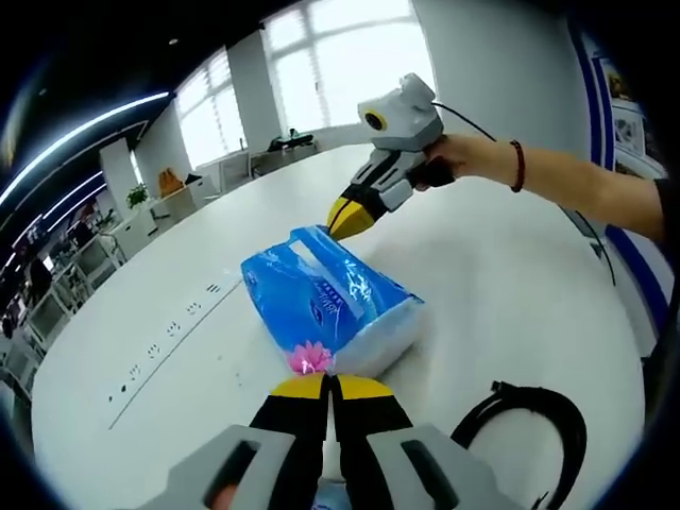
Prompt: In a left-right flipped copy of this picture, which side would the socket strip be on relative to the wipes pack, right or left?
Response: right

Prompt: To find the socket strip in the image after spotting the wipes pack, should I look right or left?
Response: left

Prompt: Under the rule 'ignore the socket strip unless it is the farther of it and the wipes pack from the lens', is the socket strip ignored?
Response: no

